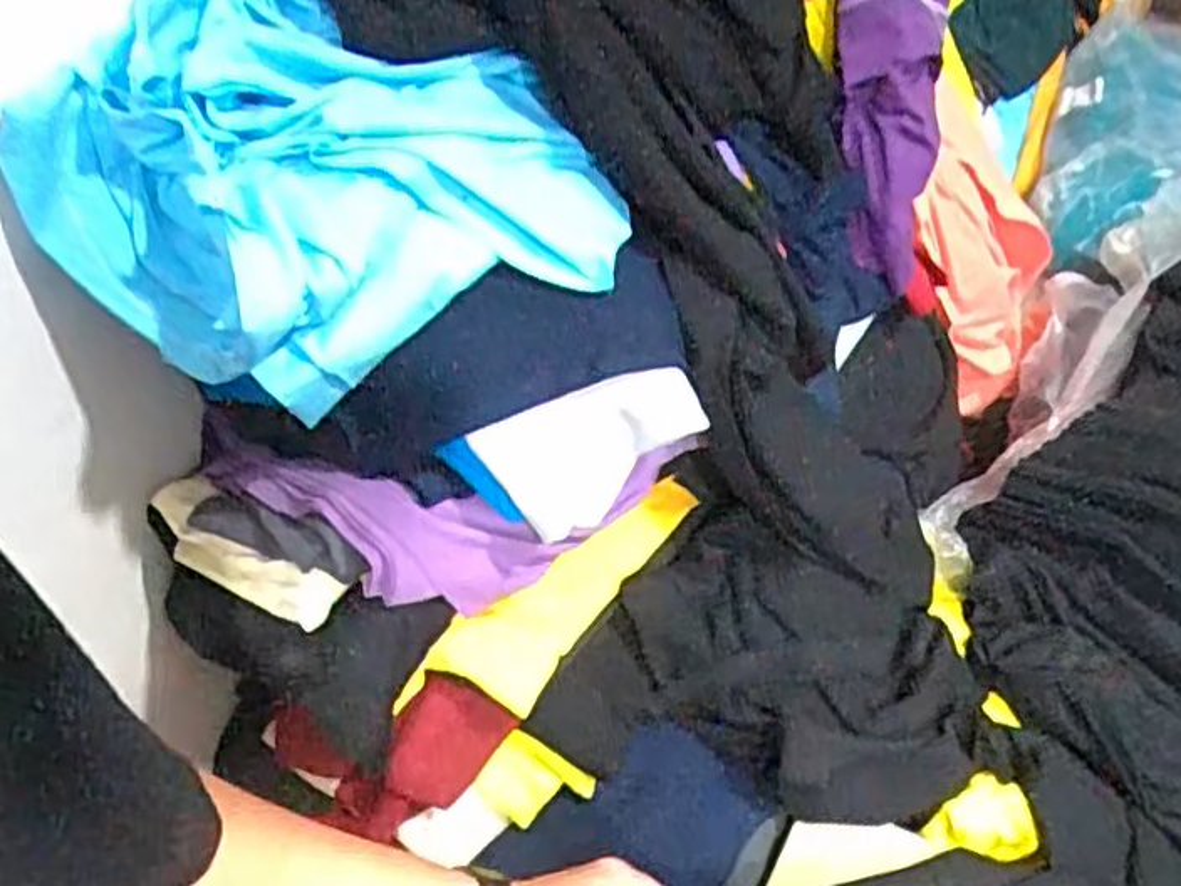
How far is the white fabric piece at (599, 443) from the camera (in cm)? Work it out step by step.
Endpoints: (484, 501), (704, 411)
Physical size ≈ 15.0 cm
Size in pixels = √((704 − 484)² + (501 − 411)²) = 238 px
Focal length ≈ 1030 px
Distance from the camera = focal length × physical size / size in pixels = 1030 × 15.0 / 238 = 64.9 cm
